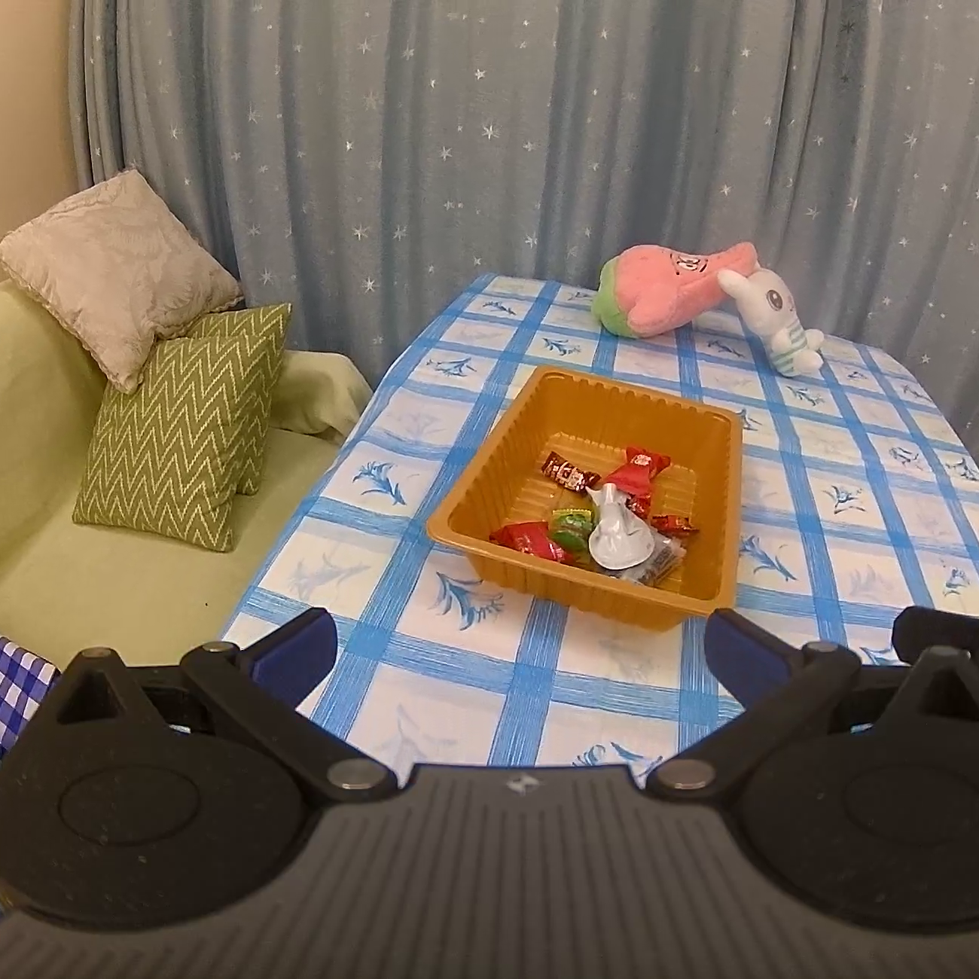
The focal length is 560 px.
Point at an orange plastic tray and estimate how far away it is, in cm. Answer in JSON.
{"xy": [576, 416], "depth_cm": 57.6}
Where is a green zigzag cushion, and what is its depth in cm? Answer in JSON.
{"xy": [162, 464], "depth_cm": 82.0}
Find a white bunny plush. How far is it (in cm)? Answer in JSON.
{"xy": [760, 294], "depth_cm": 68.7}
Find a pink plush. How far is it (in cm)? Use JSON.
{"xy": [651, 290], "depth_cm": 72.2}
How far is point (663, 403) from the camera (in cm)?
54.6
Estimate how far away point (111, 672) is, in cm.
7.2
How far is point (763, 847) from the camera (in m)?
0.04
